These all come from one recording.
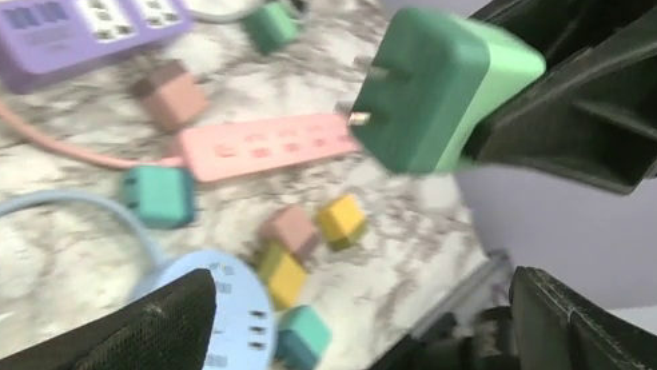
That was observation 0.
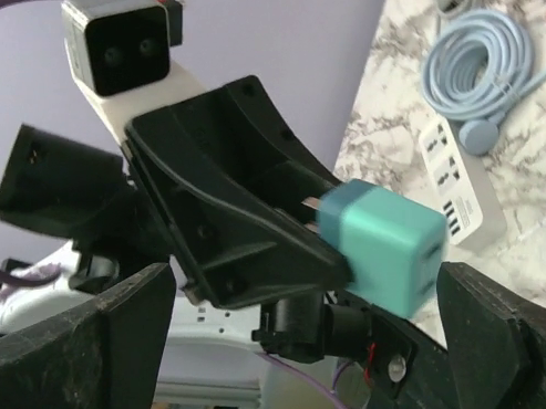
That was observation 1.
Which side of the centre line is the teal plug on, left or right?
Right
